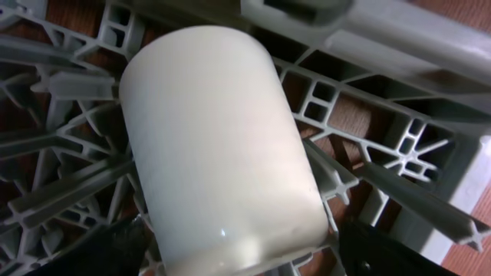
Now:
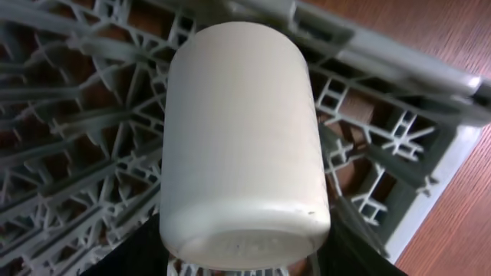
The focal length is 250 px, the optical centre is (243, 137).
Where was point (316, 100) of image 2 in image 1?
[296, 109]
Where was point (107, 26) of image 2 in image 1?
[14, 21]
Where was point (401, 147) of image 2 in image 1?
[409, 165]
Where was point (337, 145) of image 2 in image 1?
[333, 176]
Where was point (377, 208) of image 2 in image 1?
hidden
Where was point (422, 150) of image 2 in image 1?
[435, 169]
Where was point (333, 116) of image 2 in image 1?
[321, 130]
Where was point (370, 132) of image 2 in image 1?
[369, 147]
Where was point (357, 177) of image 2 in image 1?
[356, 205]
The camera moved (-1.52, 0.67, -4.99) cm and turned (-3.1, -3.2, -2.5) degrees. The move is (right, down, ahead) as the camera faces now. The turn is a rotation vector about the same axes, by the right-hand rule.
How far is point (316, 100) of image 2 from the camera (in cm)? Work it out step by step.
Match in image 1: (296, 109)
Lens distortion: small
With the camera's turn undone = (296, 109) rotated by (3.1, 3.2, 2.5) degrees = (313, 97)
Parallax in x = 313 - 316 = -3 px, too small to triangulate
Depth: about 19.9 cm
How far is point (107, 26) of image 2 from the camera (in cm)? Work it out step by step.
Match in image 1: (14, 21)
Lens distortion: small
With the camera's turn undone = (14, 21) rotated by (3.1, 3.2, 2.5) degrees = (38, 1)
Parallax in x = 38 - 107 = -69 px
Pixels from centre = 38 - 243 = -205 px
Depth = (focal length * move right - pixels from centre * move ahead) / parallax = (250 * (-1.52) - (-205) * (-4.99)) / (-69) = (-380 - 1022.95) / (-69) = -1402.95 / (-69) = 20.3 cm
